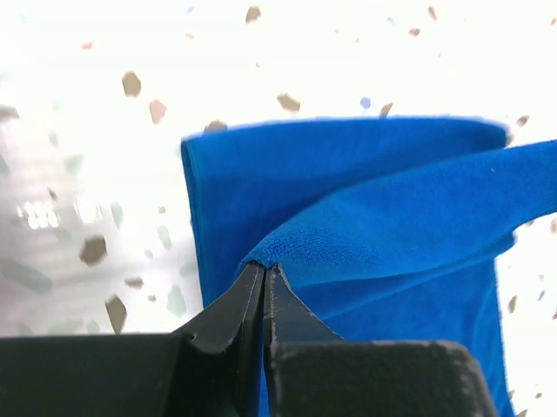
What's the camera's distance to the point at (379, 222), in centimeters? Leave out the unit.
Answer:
21.6
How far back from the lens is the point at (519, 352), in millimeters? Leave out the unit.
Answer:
356
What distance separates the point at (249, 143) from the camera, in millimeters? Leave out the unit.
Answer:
242
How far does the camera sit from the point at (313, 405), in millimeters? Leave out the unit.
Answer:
30
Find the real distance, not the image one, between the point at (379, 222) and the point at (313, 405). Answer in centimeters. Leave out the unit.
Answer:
19.6
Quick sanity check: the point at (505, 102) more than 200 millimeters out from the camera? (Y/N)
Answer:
Y
